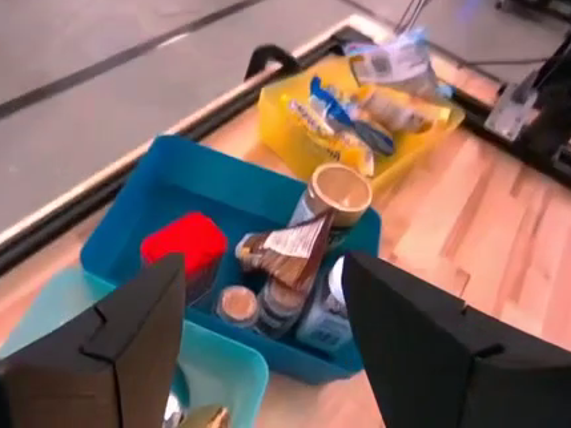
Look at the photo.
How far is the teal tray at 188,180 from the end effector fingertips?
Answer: 0.396 m
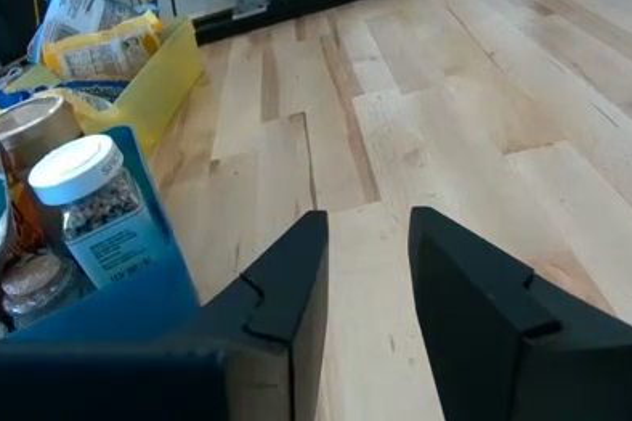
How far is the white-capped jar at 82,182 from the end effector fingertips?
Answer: 0.191 m
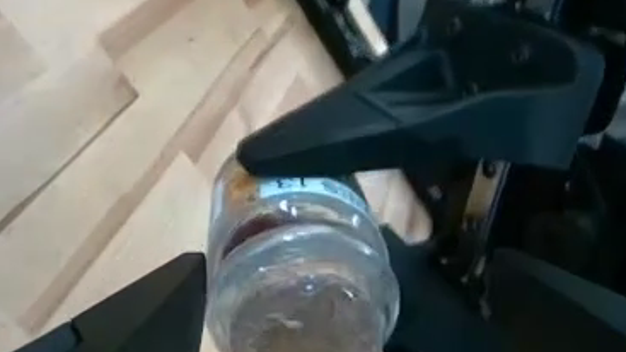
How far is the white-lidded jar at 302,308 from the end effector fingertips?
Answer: 0.012 m
